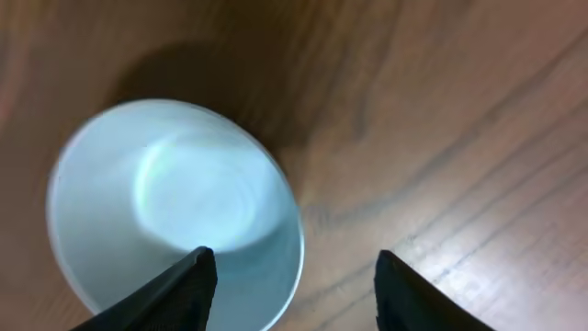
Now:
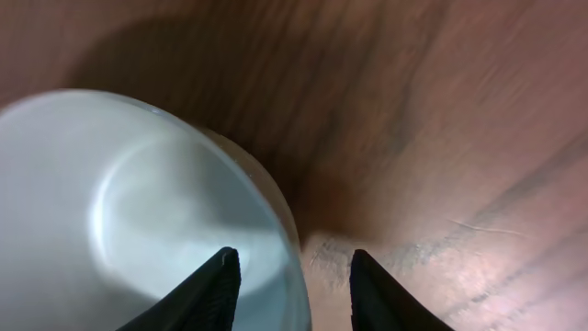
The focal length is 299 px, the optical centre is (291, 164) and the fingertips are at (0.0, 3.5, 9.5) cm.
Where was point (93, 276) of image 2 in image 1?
[133, 230]
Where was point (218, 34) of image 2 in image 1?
[234, 56]
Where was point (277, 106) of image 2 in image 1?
[277, 107]
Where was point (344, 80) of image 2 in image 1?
[322, 90]
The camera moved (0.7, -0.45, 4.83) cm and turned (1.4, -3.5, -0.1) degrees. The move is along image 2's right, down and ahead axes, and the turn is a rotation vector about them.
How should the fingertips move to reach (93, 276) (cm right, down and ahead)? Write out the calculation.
In image 1: (133, 230)
Lens distortion: small
Without the rotation = (133, 230) rotated by (-1.4, 3.5, 0.1) degrees = (155, 235)
Parallax in x = 155 - 93 = 62 px
Pixels from centre = 155 - 291 = -136 px
Depth = (focal length × move right - pixels from centre × move ahead) / parallax = (299 × 0.7 - (-136) × 4.83) / 62 = (209.3 - (-656.88)) / 62 = 866.18 / 62 = 14.0 cm
Right of the camera = (x - centre x) × depth / focal length = (93 - 291) × 14.0 / 299 = -9.3 cm
Down from the camera = (y - centre y) × depth / focal length = (276 - 164) × 14.0 / 299 = 5.2 cm
Offset = (right, down, depth) - fingertips = (-9.3, 5.2, 14.0) - (0.0, 3.5, 9.5) = (-9.3, 1.7, 4.5) cm
Is that point where the fingertips would close? no
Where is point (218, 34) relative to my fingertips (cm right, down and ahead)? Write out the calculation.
In image 1: (234, 56)
Lens distortion: small
Without the rotation = (234, 56) rotated by (-1.4, 3.5, 0.1) degrees = (253, 65)
Parallax in x = 253 - 218 = 35 px
Pixels from centre = 253 - 291 = -38 px
Depth = (focal length × move right - pixels from centre × move ahead) / parallax = (299 × 0.7 - (-38) × 4.83) / 35 = (209.3 - (-183.54)) / 35 = 392.84 / 35 = 11.2 cm
Right of the camera = (x - centre x) × depth / focal length = (218 - 291) × 11.2 / 299 = -2.7 cm
Down from the camera = (y - centre y) × depth / focal length = (34 - 164) × 11.2 / 299 = -4.9 cm
Offset = (right, down, depth) - fingertips = (-2.7, -4.9, 11.2) - (0.0, 3.5, 9.5) = (-2.7, -8.4, 1.7) cm
Is that point where the fingertips would close? no
